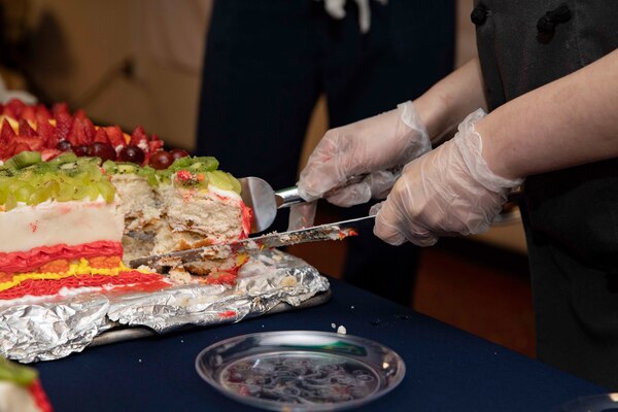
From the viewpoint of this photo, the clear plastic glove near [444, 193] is 4.1 ft away.
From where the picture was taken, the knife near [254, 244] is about 4.2 ft away.
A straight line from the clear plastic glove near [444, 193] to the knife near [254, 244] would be 0.6 ft long.
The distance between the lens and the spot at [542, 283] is 4.5 ft.
